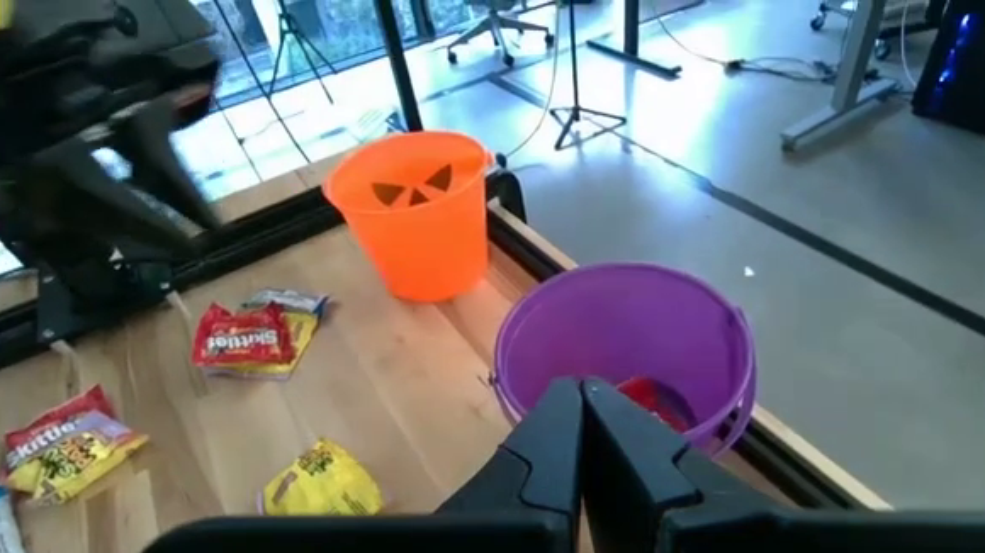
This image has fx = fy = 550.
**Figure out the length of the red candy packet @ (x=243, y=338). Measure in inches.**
3.1 inches

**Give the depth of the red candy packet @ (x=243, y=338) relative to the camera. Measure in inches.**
19.3 inches

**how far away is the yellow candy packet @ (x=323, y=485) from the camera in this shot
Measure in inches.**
14.9 inches

